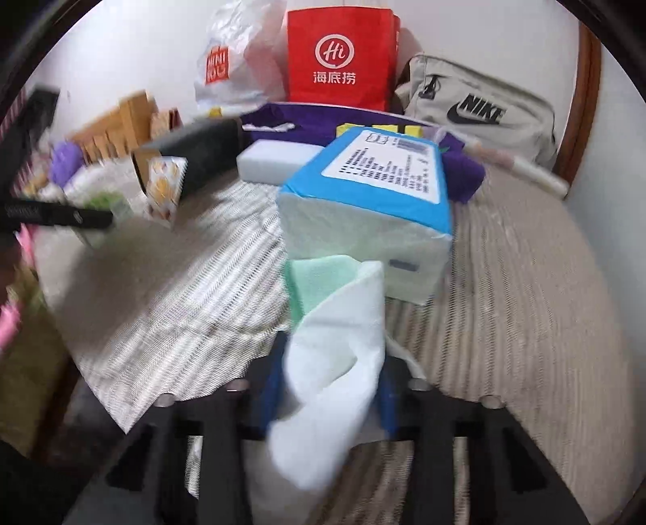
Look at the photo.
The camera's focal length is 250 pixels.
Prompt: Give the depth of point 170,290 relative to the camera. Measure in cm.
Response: 14.6 centimeters

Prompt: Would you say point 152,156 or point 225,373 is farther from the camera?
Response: point 152,156

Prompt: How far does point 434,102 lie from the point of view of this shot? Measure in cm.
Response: 35.8 centimeters

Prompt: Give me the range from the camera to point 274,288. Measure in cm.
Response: 15.1 centimeters

